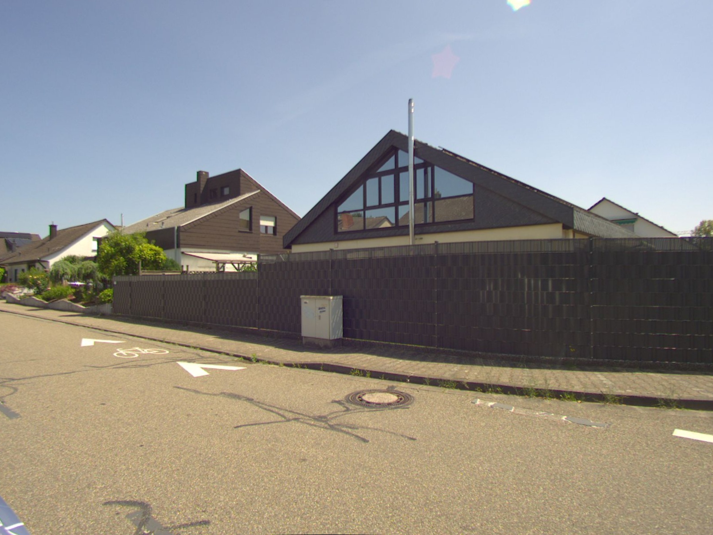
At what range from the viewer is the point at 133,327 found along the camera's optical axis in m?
12.2

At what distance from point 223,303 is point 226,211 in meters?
14.1

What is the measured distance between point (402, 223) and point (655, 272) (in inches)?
402

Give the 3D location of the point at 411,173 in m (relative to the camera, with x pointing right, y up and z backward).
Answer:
(1.91, 3.21, -15.79)

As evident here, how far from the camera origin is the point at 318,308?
9026 millimetres

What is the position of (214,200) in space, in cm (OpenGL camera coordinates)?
(-923, 420, -2833)

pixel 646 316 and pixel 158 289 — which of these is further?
pixel 158 289

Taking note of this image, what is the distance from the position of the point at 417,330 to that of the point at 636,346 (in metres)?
3.29

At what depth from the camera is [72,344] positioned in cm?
896

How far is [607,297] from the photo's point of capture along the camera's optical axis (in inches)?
273

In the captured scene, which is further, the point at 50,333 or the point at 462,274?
the point at 50,333

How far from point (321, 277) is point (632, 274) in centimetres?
559

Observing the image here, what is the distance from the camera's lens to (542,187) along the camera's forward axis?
43.5ft

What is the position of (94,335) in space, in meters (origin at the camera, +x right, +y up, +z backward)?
(-6.49, -1.62, -10.66)

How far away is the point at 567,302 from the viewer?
7.00 m

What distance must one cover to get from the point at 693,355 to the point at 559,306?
180 cm

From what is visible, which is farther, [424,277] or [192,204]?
[192,204]

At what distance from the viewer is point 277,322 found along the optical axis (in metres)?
10.6

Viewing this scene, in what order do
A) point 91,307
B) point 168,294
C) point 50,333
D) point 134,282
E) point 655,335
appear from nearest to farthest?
point 655,335, point 50,333, point 168,294, point 134,282, point 91,307

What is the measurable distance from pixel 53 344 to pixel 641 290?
11.0 m

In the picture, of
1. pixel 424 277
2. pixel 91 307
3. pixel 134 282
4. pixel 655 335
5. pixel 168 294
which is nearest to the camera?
pixel 655 335

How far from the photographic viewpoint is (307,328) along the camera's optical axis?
9.22 meters

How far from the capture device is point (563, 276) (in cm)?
706
